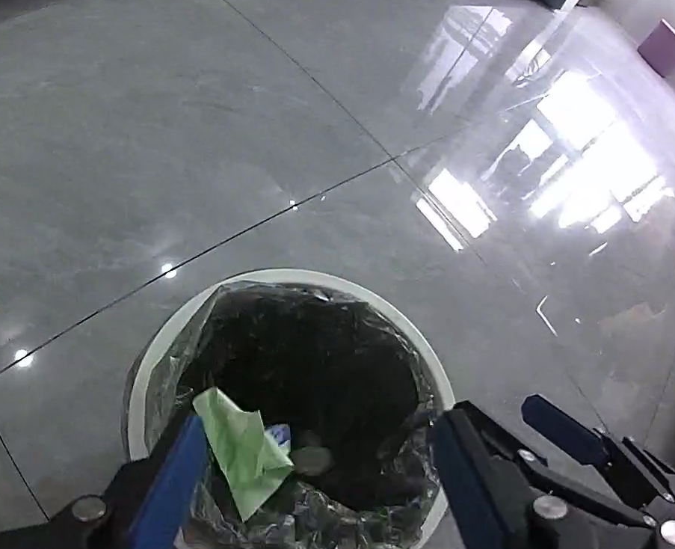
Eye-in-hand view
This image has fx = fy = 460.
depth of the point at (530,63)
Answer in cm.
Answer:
144.0 centimetres
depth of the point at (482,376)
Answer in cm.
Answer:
72.1 centimetres
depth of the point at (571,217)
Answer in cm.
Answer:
105.0 centimetres
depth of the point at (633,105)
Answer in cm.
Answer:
180.5 centimetres
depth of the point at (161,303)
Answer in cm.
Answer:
58.8 centimetres
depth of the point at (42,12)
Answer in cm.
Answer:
76.7 centimetres
